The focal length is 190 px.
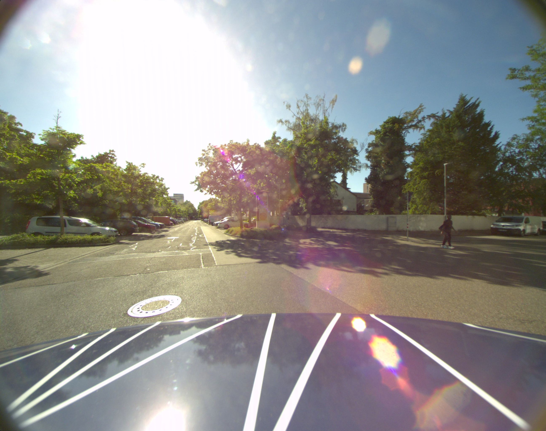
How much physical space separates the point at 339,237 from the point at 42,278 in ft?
49.7

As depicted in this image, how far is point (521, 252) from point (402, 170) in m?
11.4

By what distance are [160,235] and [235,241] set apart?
9.43m

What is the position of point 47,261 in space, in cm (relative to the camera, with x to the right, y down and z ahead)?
(-864, 169, 732)

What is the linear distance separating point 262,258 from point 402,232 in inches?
654

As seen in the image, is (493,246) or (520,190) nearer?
(493,246)

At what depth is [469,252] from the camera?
30.4 ft

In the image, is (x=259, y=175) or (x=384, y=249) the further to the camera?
(x=259, y=175)

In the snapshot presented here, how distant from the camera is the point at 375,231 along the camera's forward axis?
19428mm

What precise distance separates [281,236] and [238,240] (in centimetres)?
317

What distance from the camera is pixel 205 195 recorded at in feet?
58.5

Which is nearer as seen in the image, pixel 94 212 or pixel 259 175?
pixel 259 175

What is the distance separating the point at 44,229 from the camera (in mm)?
11217

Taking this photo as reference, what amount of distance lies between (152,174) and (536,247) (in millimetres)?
32991

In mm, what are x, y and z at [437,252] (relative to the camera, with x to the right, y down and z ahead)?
(7923, 1692, 9271)

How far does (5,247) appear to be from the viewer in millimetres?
9215

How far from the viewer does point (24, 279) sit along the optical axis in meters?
5.36

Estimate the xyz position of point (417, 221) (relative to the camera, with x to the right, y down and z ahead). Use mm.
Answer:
(14224, 379, 19021)

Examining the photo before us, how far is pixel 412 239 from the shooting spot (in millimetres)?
14017

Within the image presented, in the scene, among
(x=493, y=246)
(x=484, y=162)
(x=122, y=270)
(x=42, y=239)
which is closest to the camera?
(x=122, y=270)

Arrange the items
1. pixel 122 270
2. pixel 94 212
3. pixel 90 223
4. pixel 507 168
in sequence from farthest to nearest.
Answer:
pixel 94 212, pixel 507 168, pixel 90 223, pixel 122 270

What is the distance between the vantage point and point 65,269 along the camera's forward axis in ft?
20.8

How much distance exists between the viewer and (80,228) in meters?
11.9
